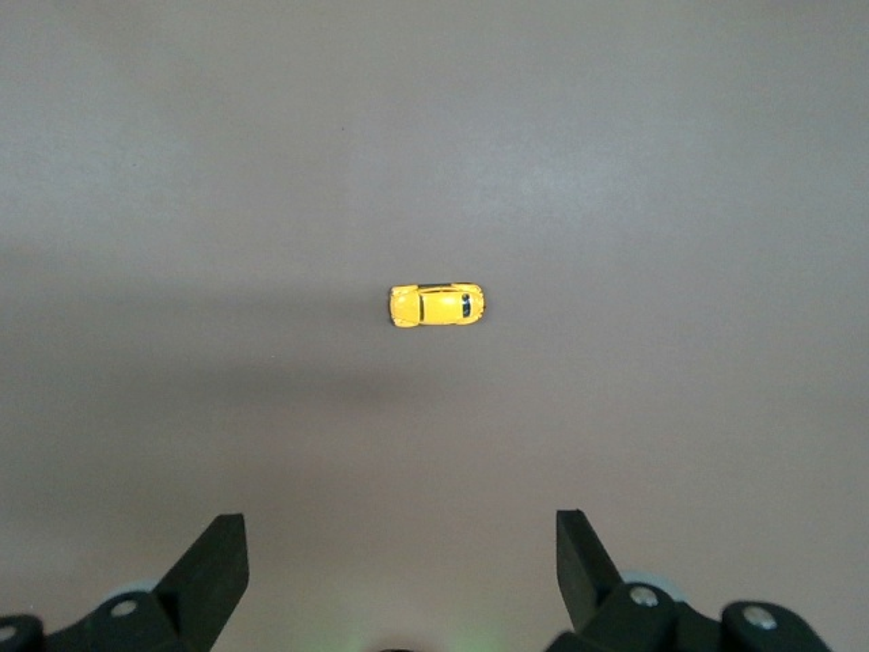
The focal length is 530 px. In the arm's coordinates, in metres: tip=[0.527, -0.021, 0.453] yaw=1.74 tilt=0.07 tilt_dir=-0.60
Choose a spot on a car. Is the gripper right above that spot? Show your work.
Car: at (435, 303)
Going straight down, the gripper lands at: (443, 317)
Gap right in the image ≈ -0.008 m
Gap up in the image ≈ 0.017 m
Image right, in the arm's axes = (cos(yaw), sin(yaw)) = (cos(1.74), sin(1.74)) = (-0.168, 0.986)
Image up, in the arm's axes = (-sin(yaw), cos(yaw)) = (-0.986, -0.168)
Move = gap right * image right + gap up * image up = -0.008 * (-0.168, 0.986) + 0.017 * (-0.986, -0.168) = (-0.015, -0.011) m
Target = tip + move = (0.527, -0.021) + (-0.015, -0.011) = (0.512, -0.032) m
Distance to move = sqrt((-0.015)^2 + (-0.011)^2) = 0.019 m
Lined up (within 0.02 m)? 0.019 < 0.02, so yes
